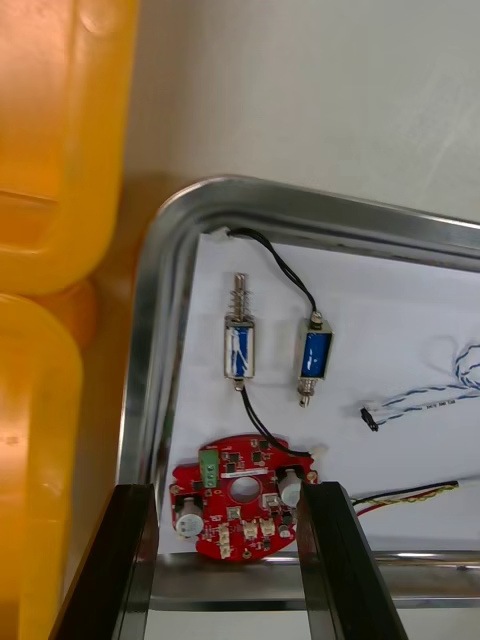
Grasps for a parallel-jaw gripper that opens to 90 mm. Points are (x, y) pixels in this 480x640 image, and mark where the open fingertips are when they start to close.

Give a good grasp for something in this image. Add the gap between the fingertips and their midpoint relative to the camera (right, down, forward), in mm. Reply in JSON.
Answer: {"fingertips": [[203, 349], [273, 345]], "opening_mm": 38, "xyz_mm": [4, 20, 208]}

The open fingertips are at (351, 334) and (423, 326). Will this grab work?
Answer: No

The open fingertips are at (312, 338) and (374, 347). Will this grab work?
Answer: No

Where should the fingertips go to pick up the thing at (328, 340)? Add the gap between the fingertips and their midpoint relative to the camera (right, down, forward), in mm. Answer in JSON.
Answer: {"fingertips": [[276, 357], [340, 361]], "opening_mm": 38, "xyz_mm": [43, 27, 216]}

